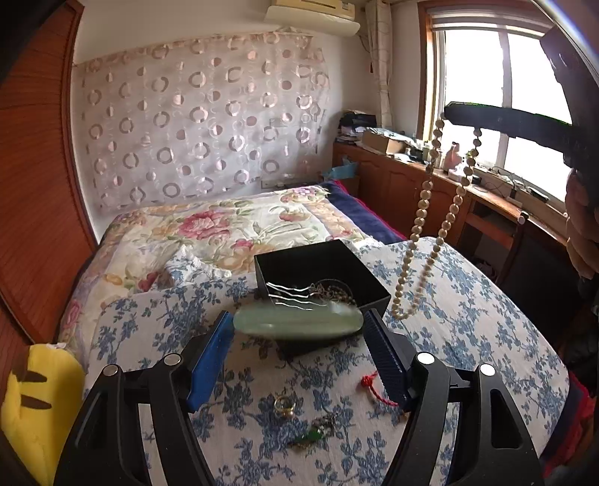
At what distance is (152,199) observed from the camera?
171.7 centimetres

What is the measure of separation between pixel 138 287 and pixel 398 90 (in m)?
2.426

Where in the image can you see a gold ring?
[285,406]

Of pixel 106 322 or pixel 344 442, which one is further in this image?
pixel 106 322

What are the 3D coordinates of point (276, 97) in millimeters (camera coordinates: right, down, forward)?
(-202, -1382, 1671)

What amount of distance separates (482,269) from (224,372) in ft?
5.722

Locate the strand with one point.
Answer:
(423, 209)

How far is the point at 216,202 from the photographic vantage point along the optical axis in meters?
1.288

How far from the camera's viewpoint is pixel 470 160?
12.4 cm

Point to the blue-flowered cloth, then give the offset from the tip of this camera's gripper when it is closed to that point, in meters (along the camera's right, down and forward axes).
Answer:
(487, 318), offset (0.304, 0.068, 0.138)

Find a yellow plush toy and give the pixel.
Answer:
[37,408]

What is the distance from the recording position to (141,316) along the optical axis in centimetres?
26.5

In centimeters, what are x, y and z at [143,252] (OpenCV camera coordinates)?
(-68.1, -0.7, 84.0)

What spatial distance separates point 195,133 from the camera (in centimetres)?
159.6

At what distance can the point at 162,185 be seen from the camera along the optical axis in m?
1.701

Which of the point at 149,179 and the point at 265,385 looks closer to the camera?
the point at 265,385

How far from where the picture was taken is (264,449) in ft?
0.497

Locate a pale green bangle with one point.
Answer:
(298,323)

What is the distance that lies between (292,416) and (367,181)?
1.927m

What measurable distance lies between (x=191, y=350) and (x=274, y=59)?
2.225 m

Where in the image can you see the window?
(494, 82)

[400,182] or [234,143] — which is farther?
[234,143]

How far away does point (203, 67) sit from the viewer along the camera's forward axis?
1291mm
